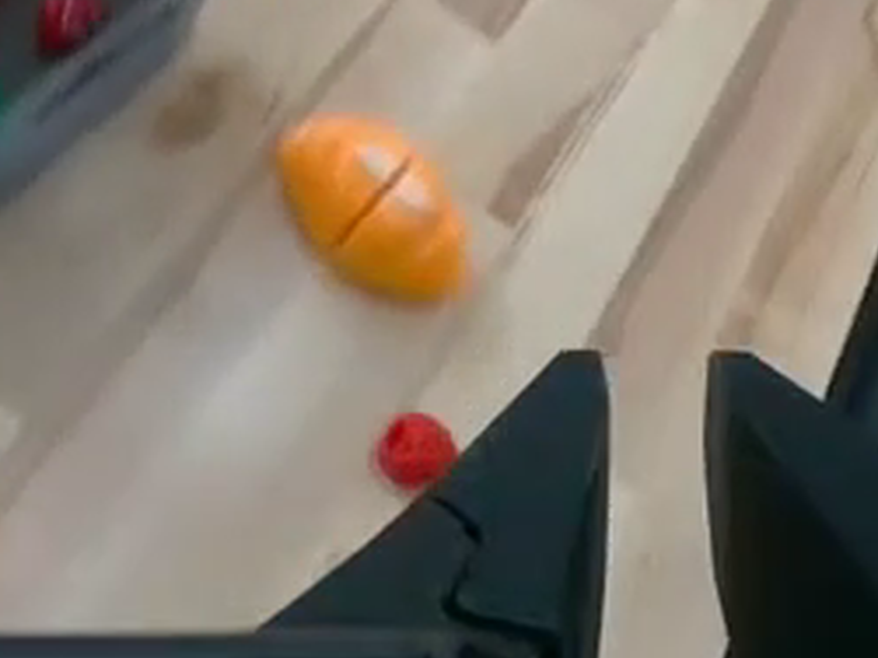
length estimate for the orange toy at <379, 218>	7.5cm
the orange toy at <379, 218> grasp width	4.6cm
